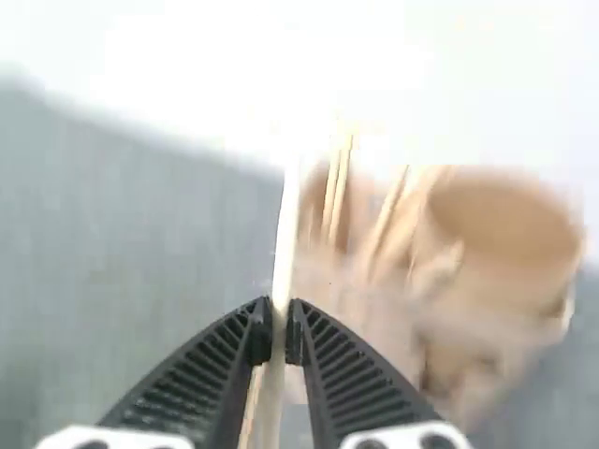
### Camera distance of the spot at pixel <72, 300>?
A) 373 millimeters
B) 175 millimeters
A

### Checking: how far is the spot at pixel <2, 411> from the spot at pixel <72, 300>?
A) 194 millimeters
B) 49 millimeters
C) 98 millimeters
C

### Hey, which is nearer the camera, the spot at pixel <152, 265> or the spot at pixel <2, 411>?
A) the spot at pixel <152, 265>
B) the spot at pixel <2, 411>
B

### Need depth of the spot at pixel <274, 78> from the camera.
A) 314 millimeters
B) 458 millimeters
B

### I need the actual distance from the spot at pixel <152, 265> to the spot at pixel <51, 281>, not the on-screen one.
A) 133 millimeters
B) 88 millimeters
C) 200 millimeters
B

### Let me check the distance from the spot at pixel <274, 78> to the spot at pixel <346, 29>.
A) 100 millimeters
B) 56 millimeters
A

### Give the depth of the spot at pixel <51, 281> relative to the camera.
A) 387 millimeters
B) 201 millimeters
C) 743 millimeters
A

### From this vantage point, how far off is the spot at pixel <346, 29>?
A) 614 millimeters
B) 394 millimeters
B

